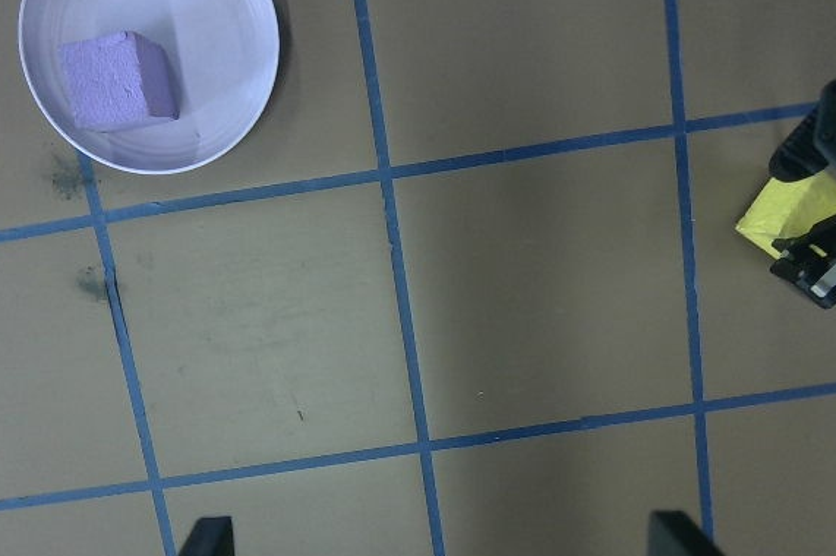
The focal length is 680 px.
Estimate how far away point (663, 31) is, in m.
0.535
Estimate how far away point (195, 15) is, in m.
0.531
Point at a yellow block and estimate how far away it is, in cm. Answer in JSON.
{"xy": [784, 211], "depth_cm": 54.6}
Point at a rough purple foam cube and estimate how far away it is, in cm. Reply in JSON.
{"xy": [117, 73], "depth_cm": 47.8}
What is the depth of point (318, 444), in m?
0.594
